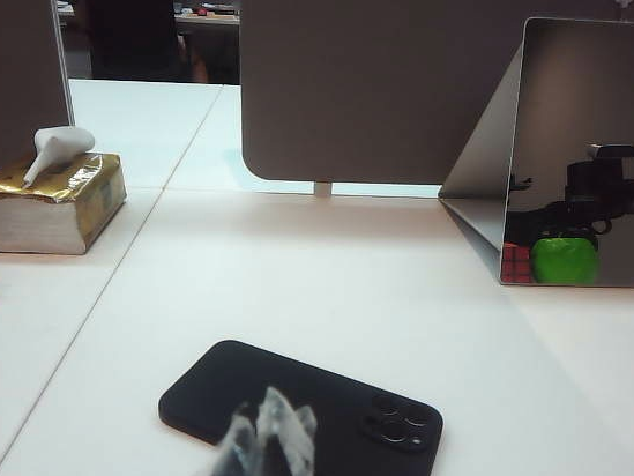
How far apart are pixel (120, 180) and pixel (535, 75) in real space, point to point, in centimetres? About 43.6 centimetres apart.
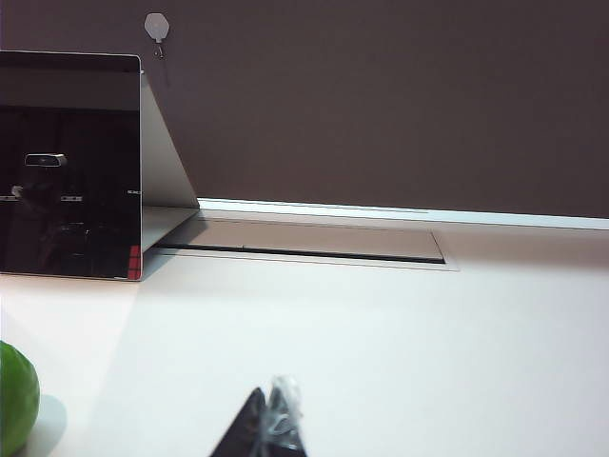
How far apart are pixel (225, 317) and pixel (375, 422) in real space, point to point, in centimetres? About 17.4 centimetres apart.
